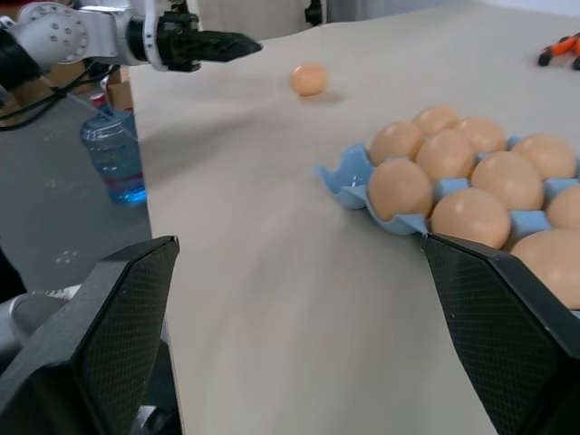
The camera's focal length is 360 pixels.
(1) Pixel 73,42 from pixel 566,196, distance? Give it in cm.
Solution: 42.9 centimeters
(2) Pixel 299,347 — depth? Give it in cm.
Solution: Looks like 19.6 centimeters.
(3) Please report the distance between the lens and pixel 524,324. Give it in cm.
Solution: Around 6.3 centimeters.
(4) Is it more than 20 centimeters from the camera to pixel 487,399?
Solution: Nope
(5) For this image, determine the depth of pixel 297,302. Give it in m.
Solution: Approximately 0.219 meters.
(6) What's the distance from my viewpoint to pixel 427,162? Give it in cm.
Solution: It's roughly 26.0 centimeters from the lens.
